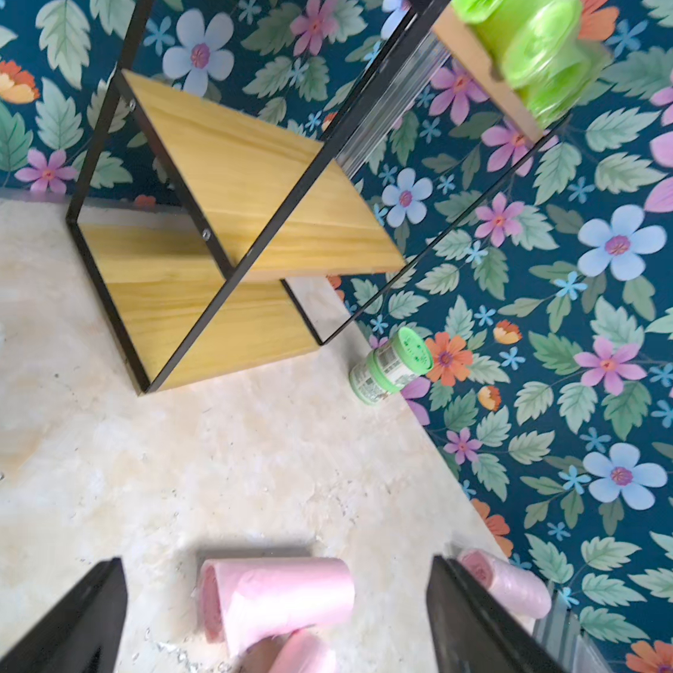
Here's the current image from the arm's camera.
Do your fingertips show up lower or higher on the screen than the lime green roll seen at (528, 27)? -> Lower
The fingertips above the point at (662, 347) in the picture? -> No
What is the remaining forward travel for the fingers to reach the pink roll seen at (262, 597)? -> 13.2 centimetres
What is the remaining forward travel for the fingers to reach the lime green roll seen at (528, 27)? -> 21.6 centimetres
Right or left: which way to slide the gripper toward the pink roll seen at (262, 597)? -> Left
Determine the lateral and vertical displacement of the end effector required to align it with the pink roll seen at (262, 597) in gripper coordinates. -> Left by 1.7 centimetres; down by 20.6 centimetres
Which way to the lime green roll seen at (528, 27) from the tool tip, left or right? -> Right
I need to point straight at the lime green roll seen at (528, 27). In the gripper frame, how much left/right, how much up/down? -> Right by 13.8 centimetres; up by 13.9 centimetres
